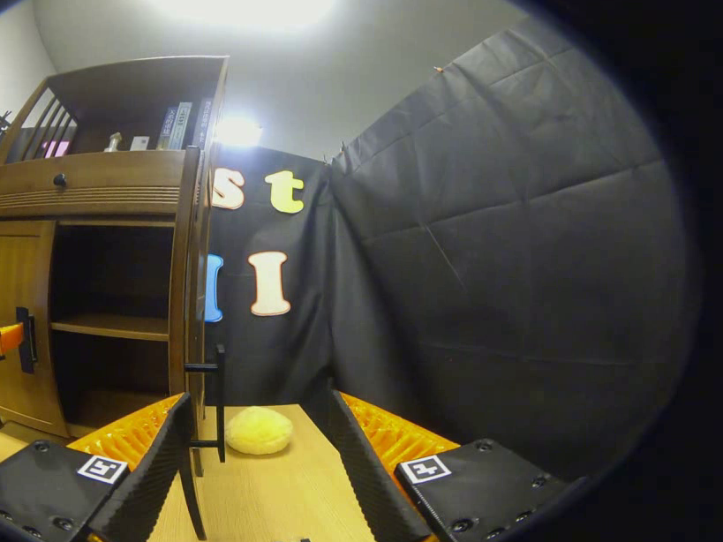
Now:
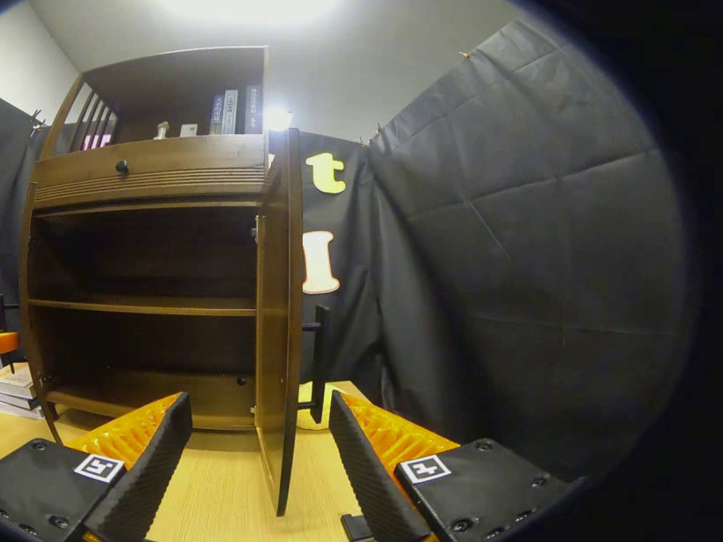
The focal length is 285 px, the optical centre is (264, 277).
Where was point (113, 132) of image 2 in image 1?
[71, 140]
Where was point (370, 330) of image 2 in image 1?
[321, 354]
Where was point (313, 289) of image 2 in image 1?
[263, 312]
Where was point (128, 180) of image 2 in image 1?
[65, 194]
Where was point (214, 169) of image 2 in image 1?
[149, 187]
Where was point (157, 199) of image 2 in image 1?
[89, 216]
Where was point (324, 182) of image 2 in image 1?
[282, 201]
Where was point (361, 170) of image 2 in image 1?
[321, 190]
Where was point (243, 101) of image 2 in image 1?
[195, 115]
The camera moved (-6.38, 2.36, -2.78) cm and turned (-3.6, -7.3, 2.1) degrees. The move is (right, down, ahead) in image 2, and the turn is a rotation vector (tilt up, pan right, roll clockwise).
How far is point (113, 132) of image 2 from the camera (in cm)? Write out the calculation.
Same point in image 1: (71, 140)
Lens distortion: too large to triangulate
Estimated depth ≈ 82.7 cm
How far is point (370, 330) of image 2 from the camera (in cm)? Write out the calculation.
Same point in image 1: (321, 354)
Lens distortion: too large to triangulate
Estimated depth ≈ 126.0 cm
